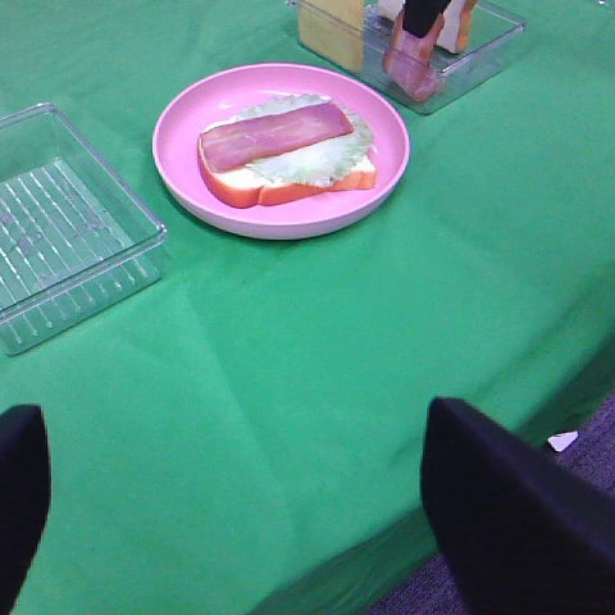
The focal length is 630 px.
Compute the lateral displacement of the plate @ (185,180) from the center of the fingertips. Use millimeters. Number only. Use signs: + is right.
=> -34
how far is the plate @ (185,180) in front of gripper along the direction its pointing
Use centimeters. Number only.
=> 41.8
